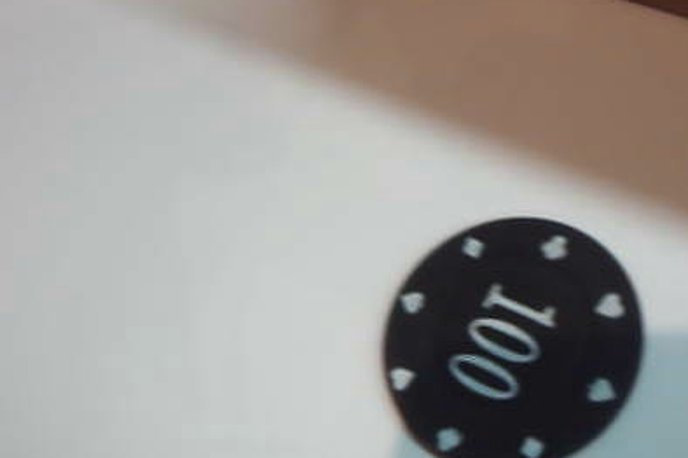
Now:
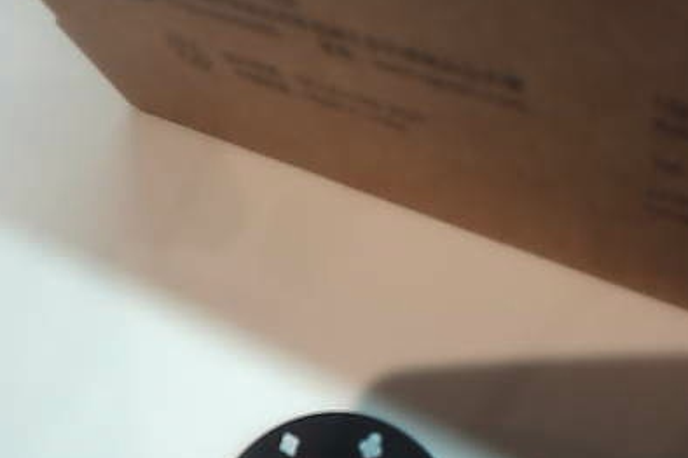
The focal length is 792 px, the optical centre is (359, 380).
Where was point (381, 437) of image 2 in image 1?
[565, 240]
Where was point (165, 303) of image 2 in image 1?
[351, 123]
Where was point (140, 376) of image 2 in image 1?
[327, 190]
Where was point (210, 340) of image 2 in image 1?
[395, 156]
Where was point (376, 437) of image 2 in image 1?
[560, 240]
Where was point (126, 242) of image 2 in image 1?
[314, 68]
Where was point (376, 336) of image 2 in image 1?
[561, 149]
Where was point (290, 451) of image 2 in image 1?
[473, 254]
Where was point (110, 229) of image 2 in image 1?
[299, 57]
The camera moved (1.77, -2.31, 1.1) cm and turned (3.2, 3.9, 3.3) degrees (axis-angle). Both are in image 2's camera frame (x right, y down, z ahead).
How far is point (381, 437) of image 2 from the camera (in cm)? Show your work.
Same point in image 1: (565, 240)
Lens distortion: small
Without the rotation = (565, 240) rotated by (-3.2, -3.9, -3.3) degrees = (500, 277)
Disparity in y = 277 - 437 = -160 px
Pixels from centre = 277 - 380 = -103 px
Depth = (focal length * move down - pixels from centre * move ahead) / disparity = (792 * (-2.31) - (-103) * 1.1) / (-160) = (-1829.52 - (-113.3)) / (-160) = -1716.22 / (-160) = 10.7 cm
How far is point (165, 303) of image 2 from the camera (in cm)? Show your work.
Same point in image 1: (351, 123)
Lens distortion: small
Without the rotation = (351, 123) rotated by (-3.2, -3.9, -3.3) degrees = (284, 173)
Disparity in y = 173 - 303 = -130 px
Pixels from centre = 173 - 380 = -207 px
Depth = (focal length * move down - pixels from centre * move ahead) / disparity = (792 * (-2.31) - (-207) * 1.1) / (-130) = (-1829.52 - (-227.7)) / (-130) = -1601.82 / (-130) = 12.3 cm
